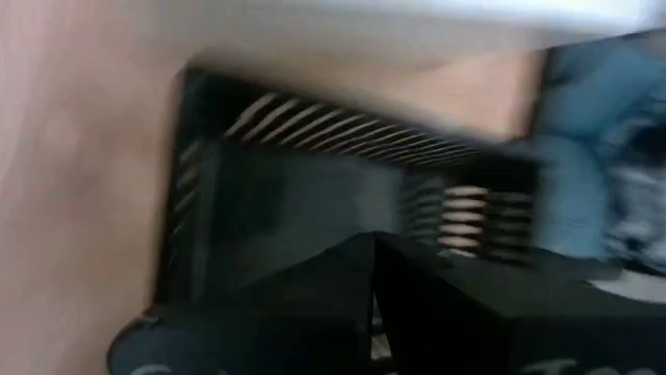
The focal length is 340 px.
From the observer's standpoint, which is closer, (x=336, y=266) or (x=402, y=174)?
(x=336, y=266)

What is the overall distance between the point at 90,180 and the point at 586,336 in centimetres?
14.1

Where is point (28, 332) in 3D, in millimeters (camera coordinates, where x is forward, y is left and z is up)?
(113, 104, -48)

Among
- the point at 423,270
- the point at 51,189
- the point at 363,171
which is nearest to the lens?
the point at 423,270

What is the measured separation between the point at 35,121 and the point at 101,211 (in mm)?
35

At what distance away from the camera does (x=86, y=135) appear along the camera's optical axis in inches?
4.54

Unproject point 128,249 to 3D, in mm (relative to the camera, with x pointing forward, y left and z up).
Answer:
(126, 78, -22)

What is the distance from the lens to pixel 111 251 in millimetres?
123

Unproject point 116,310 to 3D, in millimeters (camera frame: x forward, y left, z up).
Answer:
(126, 83, -45)

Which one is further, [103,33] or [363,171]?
[363,171]

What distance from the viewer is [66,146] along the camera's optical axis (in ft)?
0.370

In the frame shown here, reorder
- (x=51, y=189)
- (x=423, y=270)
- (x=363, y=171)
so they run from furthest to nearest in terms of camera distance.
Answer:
(x=363, y=171), (x=51, y=189), (x=423, y=270)

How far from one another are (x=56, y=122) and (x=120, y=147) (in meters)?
0.019

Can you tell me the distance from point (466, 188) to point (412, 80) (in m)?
0.089

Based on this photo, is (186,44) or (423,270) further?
(186,44)

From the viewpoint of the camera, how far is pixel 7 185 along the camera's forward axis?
4.19 inches

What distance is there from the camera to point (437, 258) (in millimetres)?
68

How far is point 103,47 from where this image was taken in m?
0.115

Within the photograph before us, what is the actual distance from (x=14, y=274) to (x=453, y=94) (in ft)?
0.723

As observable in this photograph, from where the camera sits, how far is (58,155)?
11.2cm

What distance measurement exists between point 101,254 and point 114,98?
0.056m

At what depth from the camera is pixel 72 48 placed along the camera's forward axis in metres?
0.111

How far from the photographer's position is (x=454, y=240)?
0.768 feet
